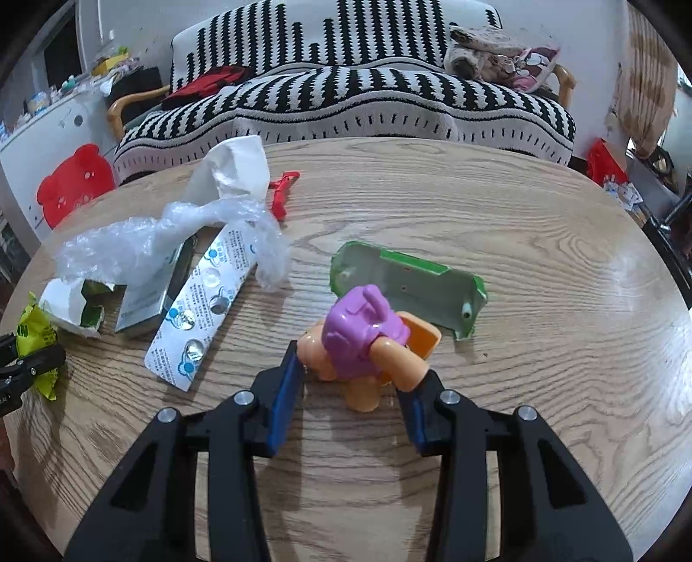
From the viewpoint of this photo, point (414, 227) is 7.6 inches away.
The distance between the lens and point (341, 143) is 12.0 inches.
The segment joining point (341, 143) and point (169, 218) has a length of 9.6 inches.
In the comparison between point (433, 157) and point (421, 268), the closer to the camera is point (421, 268).
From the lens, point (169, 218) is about 5.3 inches away.
